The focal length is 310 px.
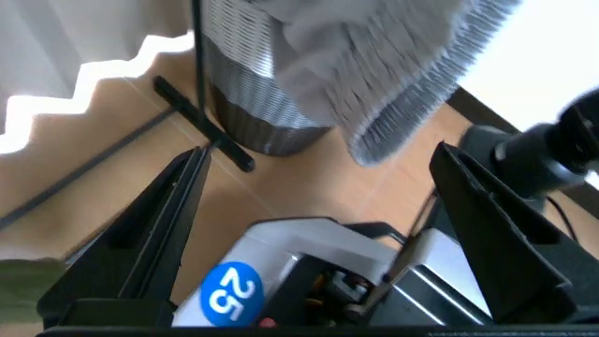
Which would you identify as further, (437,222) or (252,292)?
(252,292)

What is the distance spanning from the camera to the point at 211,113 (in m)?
0.89

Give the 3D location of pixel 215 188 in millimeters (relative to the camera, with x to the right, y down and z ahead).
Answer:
(-219, 54, 800)

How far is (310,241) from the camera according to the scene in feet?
1.69

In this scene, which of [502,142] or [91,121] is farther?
[91,121]

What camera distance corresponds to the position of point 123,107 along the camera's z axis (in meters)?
0.81

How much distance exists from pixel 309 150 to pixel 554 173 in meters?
0.64

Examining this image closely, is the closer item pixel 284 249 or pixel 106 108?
pixel 284 249

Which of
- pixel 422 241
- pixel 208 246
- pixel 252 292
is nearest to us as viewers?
pixel 422 241

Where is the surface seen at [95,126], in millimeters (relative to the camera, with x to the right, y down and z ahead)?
(-522, -106, 772)

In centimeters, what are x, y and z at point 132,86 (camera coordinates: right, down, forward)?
(-46.8, -22.9, 84.6)

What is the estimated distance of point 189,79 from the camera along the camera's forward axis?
0.92 m

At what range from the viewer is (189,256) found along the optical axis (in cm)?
71.6

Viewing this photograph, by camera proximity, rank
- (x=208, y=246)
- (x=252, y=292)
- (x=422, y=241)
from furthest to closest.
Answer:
(x=208, y=246) → (x=252, y=292) → (x=422, y=241)

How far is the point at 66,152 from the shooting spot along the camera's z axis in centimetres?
72.9

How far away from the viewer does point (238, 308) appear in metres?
0.46

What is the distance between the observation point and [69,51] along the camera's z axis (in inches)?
26.47

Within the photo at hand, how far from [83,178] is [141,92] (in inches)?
11.07

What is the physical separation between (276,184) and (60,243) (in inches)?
20.15

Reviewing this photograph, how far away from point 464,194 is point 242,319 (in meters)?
0.42

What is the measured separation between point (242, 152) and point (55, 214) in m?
0.45

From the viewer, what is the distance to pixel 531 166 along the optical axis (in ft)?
1.17
